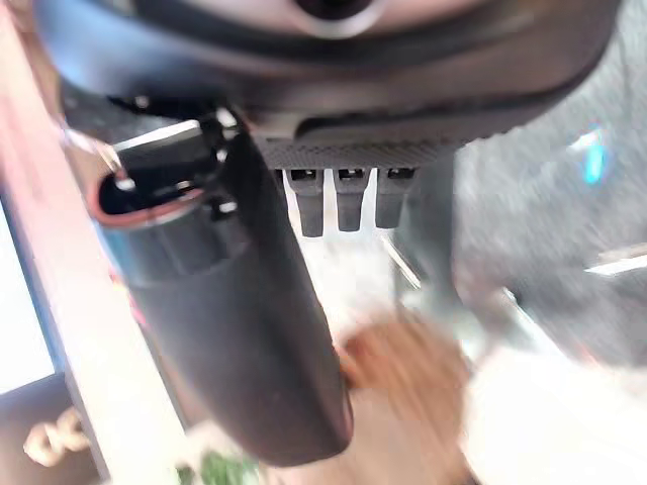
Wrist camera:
Q: From this vantage point, how far off is the point at (291, 457)? No need to be exact.
A: 4 inches
Q: What's the 3D distance the point at (288, 442) to the point at (627, 324)? No need to be exact.
A: 25 inches
Q: The point at (620, 346) is how far from the camera? No need to be exact.
A: 19 inches
